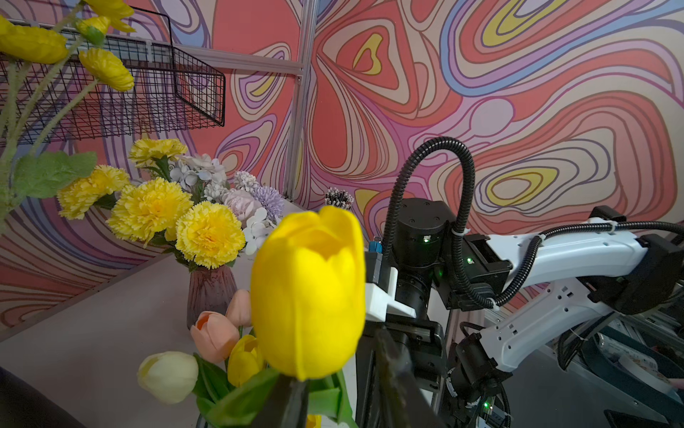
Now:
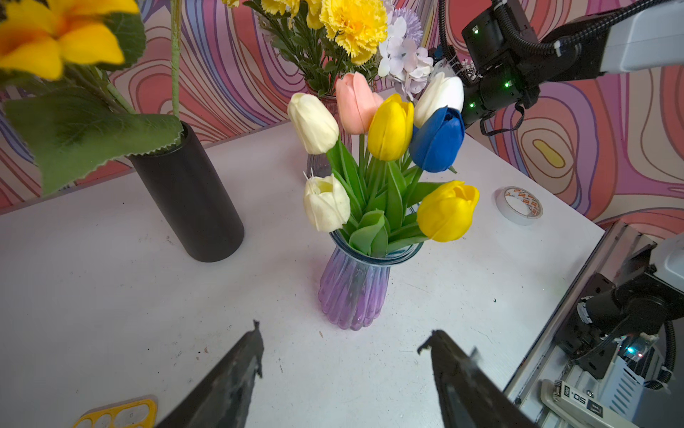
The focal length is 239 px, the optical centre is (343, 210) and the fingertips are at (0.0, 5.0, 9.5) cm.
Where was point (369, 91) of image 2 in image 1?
[226, 325]
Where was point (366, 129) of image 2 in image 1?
[225, 358]
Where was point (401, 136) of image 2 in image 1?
[254, 371]
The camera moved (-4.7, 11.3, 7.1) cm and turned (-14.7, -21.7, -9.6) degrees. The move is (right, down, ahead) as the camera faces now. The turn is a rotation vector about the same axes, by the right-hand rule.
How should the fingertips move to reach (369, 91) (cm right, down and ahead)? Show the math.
Match in image 1: (226, 325)
Lens distortion: small, but non-square pixels can throw off triangulation
Estimated depth ≈ 19.0 cm
Right of the camera ≈ 2.1 cm
Down from the camera ≈ -8.9 cm
Offset = (right, down, depth) − fingertips = (2.1, -8.9, 19.0) − (0.0, 5.0, 9.5) = (2.1, -13.9, 9.5) cm
Between the fingers? no
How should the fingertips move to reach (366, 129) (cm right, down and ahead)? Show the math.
Match in image 1: (225, 358)
Lens distortion: small, but non-square pixels can throw off triangulation
Estimated depth ≈ 19.6 cm
Right of the camera ≈ 1.9 cm
Down from the camera ≈ -6.2 cm
Offset = (right, down, depth) − fingertips = (1.9, -6.2, 19.6) − (0.0, 5.0, 9.5) = (1.9, -11.2, 10.1) cm
Between the fingers? no
